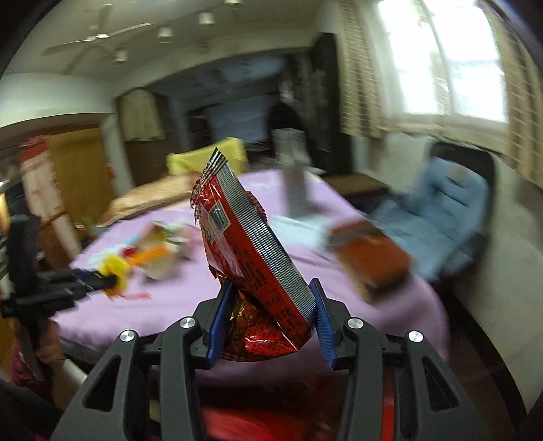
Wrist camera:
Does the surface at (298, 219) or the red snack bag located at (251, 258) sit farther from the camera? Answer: the surface at (298, 219)
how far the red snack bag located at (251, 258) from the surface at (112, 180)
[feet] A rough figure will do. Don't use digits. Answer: eleven feet
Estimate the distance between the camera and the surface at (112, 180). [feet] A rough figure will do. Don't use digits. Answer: seven feet
